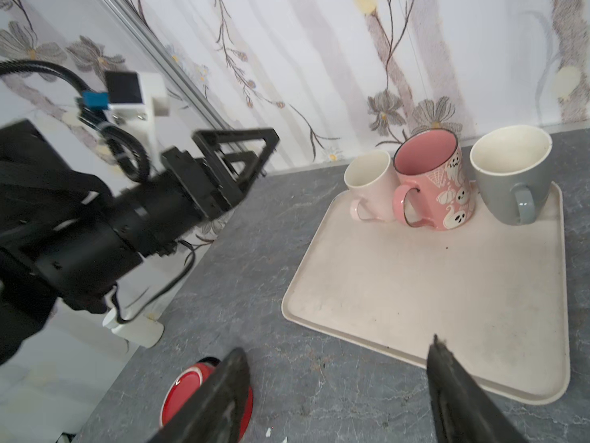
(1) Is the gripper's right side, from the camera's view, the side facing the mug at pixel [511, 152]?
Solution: yes
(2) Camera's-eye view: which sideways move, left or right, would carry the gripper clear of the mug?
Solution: left
